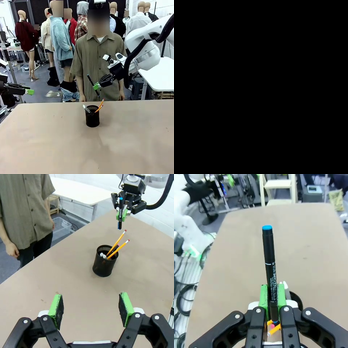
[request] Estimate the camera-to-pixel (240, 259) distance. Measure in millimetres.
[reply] 497 millimeters
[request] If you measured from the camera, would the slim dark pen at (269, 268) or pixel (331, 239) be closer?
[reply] the slim dark pen at (269, 268)
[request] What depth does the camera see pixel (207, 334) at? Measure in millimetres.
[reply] 79 millimeters
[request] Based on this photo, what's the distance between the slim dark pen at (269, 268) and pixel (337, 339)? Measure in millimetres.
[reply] 80 millimeters
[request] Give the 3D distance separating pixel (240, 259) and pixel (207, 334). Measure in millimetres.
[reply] 424 millimeters
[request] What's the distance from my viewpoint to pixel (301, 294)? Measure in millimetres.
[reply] 367 millimeters
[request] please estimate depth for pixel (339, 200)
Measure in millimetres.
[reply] 1631 millimeters
